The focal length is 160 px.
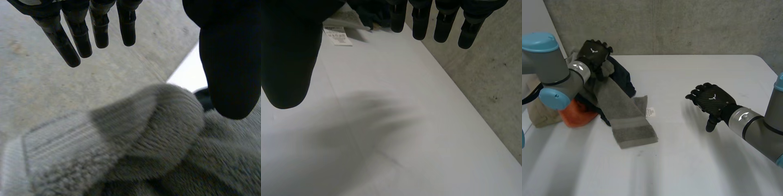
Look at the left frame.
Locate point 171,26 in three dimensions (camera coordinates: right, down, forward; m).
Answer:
(0.151, -0.271, 0.594)

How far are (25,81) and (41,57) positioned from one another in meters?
0.08

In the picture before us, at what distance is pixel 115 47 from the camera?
52.4 centimetres

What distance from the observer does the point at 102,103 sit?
520 mm

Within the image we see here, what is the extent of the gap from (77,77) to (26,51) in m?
0.15

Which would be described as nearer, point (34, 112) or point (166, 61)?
point (34, 112)

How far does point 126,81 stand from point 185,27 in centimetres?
32.2

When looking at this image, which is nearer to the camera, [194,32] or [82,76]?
[82,76]

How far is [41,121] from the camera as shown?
1.514 feet

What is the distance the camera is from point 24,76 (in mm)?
439

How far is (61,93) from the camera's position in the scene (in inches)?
18.72

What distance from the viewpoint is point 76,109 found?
494 millimetres

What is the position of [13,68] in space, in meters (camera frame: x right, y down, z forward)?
(-0.318, -0.084, 0.429)

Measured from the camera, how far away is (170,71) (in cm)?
60.2

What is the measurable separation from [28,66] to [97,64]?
0.631ft

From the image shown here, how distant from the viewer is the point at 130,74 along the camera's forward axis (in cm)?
54.7

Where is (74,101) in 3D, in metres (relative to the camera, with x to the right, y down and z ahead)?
(-0.174, 0.008, 0.490)

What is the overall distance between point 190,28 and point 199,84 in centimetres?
32.0

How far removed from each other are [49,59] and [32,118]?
0.18m

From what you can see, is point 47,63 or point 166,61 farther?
point 166,61

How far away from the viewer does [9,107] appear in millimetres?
432
